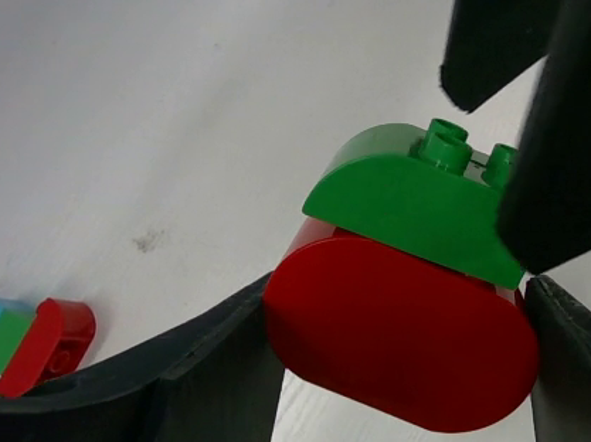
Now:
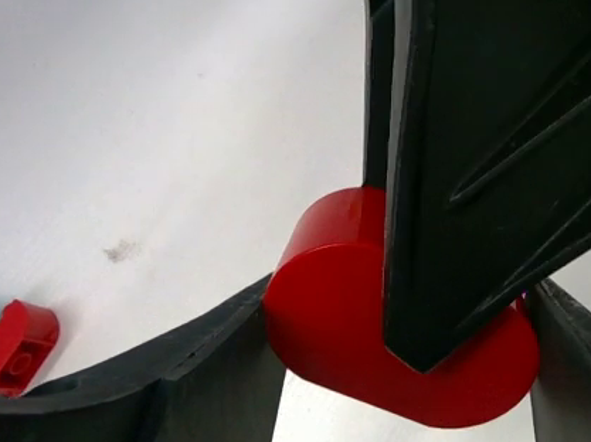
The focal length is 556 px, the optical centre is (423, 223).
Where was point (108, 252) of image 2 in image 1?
[137, 242]
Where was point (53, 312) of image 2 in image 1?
[87, 305]
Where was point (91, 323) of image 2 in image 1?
[126, 316]
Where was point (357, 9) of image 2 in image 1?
out of view
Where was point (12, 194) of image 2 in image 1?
[33, 183]
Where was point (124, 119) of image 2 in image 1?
[140, 99]
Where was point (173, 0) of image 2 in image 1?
out of view
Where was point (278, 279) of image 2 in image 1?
on the gripper
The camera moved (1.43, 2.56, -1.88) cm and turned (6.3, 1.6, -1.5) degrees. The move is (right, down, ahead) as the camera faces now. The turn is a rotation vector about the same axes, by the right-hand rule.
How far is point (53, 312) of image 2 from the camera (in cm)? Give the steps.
Match in image 1: (87, 305)
Lens distortion: too large to triangulate
Depth by eye ~ 34.7 cm
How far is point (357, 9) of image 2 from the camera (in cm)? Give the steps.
Match in image 1: out of view, so can't triangulate
Depth by eye ~ 42.7 cm
